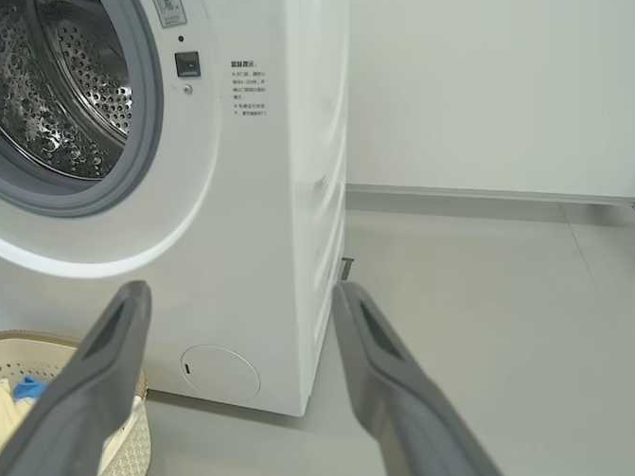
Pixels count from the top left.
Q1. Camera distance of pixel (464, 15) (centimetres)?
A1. approx. 93.1cm

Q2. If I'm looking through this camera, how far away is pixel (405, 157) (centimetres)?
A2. approx. 107.2cm

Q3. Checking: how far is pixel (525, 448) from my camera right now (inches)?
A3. approx. 24.2in

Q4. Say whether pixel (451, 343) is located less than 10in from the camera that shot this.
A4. nope

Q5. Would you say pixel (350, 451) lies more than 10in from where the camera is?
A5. yep

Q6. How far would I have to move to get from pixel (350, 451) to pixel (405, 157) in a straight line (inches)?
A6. approx. 26.2in

